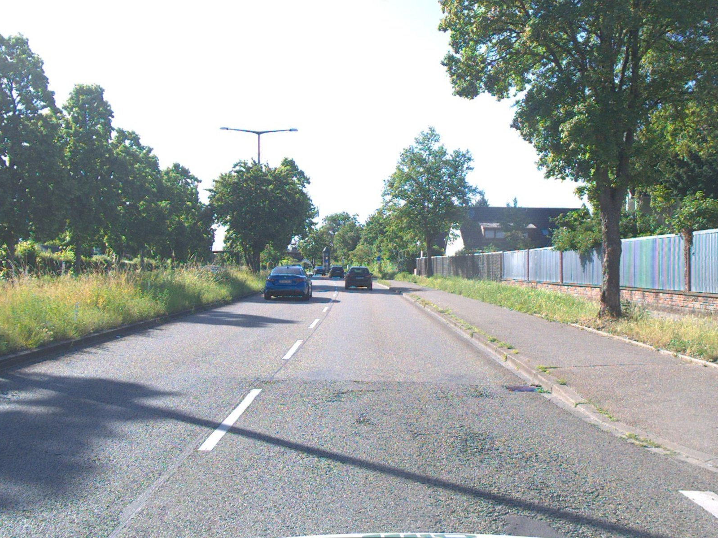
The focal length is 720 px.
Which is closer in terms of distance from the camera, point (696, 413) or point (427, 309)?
point (696, 413)

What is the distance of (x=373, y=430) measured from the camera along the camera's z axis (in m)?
6.98

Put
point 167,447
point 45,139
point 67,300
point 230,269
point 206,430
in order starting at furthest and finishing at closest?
point 45,139 > point 230,269 > point 67,300 > point 206,430 > point 167,447

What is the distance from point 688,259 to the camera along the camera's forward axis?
19.9 meters

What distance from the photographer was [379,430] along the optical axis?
7016 millimetres

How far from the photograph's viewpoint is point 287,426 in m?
7.05

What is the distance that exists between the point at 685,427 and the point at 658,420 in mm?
344

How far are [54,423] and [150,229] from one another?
6725 centimetres

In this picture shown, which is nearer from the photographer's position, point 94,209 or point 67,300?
point 67,300

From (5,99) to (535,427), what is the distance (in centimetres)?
4489

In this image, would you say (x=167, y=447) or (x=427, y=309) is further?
(x=427, y=309)

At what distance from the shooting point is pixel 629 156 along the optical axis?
1579 centimetres

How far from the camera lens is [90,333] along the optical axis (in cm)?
1393

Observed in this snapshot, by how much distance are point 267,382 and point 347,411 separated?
2249 mm

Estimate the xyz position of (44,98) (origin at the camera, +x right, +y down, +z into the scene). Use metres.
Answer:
(-19.58, -10.13, 45.67)

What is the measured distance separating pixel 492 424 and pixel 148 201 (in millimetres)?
68311

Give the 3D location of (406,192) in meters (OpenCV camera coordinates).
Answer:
(4.06, -6.24, 61.53)

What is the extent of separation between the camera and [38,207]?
45.7m

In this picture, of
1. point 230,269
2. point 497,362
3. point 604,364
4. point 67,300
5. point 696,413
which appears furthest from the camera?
point 230,269

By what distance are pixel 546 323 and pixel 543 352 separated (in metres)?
6.15

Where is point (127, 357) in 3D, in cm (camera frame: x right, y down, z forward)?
(-388, 141, 1231)

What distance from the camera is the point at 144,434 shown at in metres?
6.72

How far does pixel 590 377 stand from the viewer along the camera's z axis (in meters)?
9.63
